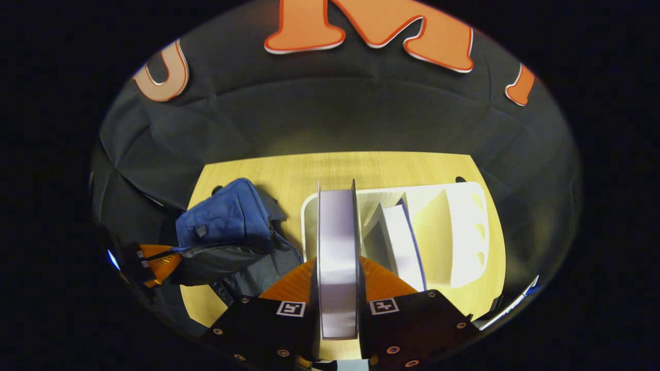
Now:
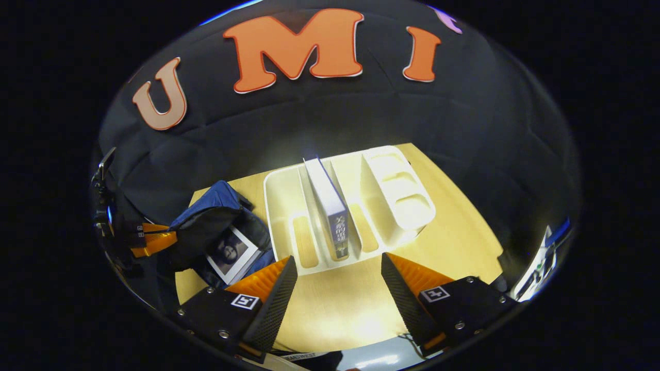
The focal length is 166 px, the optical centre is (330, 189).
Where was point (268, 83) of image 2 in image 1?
[328, 43]
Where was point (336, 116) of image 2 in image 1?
[411, 109]
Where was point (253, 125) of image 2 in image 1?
[292, 100]
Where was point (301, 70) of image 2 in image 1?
[391, 38]
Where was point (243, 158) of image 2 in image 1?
[270, 138]
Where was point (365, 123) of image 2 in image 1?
[439, 127]
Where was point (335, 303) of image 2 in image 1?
hidden
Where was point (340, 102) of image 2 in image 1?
[422, 94]
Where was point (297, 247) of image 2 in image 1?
hidden
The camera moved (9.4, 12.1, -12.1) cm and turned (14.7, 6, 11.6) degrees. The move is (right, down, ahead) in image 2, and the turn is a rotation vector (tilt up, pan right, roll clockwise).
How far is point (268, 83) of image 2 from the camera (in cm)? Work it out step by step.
Same point in image 1: (328, 43)
Lens distortion: too large to triangulate
Estimated depth ≈ 33.1 cm
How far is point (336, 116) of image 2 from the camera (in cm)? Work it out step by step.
Same point in image 1: (411, 109)
Lens distortion: too large to triangulate
Estimated depth ≈ 49.3 cm
